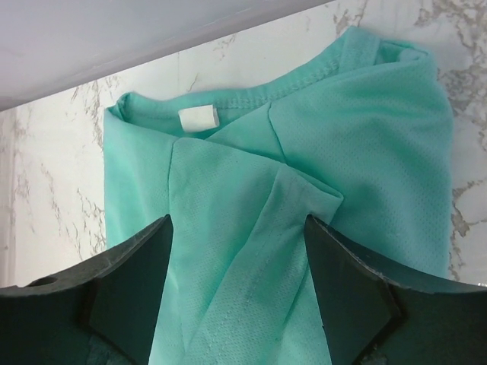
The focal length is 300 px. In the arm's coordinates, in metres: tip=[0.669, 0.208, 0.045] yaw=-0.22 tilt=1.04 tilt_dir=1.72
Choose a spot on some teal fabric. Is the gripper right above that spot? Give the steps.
Teal fabric: pixel (342, 141)
Going straight down, the gripper lands at: (242, 224)
Offset right in the image ~ 0.050 m
Offset up in the image ~ 0.038 m
Image right, in the arm's axes = (cos(yaw), sin(yaw)) = (cos(-0.22), sin(-0.22)) = (0.976, -0.218)
Image up, in the arm's axes = (-sin(yaw), cos(yaw)) = (0.218, 0.976)
Move = offset right * image right + offset up * image up = 0.050 * (0.976, -0.218) + 0.038 * (0.218, 0.976) = (0.057, 0.026) m
Goal = tip + move = (0.669, 0.208) + (0.057, 0.026) = (0.726, 0.234) m
Distance to move = sqrt(0.057**2 + 0.026**2) = 0.063 m
Lined up (within 0.02 m)? 0.063 >= 0.02, so no
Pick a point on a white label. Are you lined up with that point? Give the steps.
White label: pixel (200, 118)
Going straight down, the gripper lands at: (242, 224)
Offset right in the image ~ -0.035 m
Offset up in the image ~ 0.063 m
Image right, in the arm's axes = (cos(yaw), sin(yaw)) = (cos(-0.22), sin(-0.22)) = (0.976, -0.218)
Image up, in the arm's axes = (-sin(yaw), cos(yaw)) = (0.218, 0.976)
Move = offset right * image right + offset up * image up = -0.035 * (0.976, -0.218) + 0.063 * (0.218, 0.976) = (-0.020, 0.069) m
Goal = tip + move = (0.669, 0.208) + (-0.020, 0.069) = (0.649, 0.277) m
Distance to move = sqrt((-0.020)**2 + 0.069**2) = 0.072 m
Lined up (within 0.02 m)? 0.072 >= 0.02, so no
